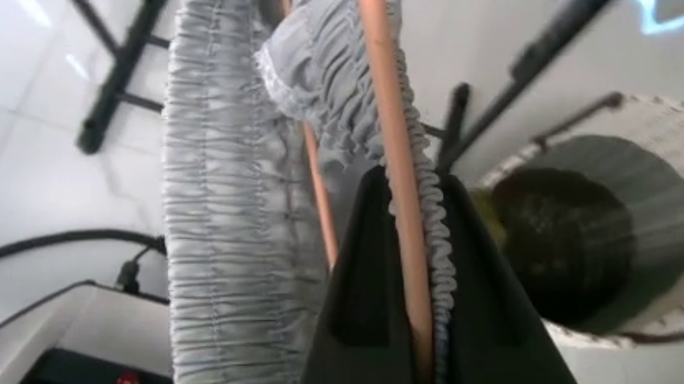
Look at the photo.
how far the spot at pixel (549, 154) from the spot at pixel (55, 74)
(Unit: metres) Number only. 1.010
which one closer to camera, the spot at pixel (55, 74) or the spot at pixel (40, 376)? spot at pixel (40, 376)
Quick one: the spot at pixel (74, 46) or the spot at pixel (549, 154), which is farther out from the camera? spot at pixel (74, 46)
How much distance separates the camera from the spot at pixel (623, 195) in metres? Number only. 0.988
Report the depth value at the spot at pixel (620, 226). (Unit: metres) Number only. 1.026
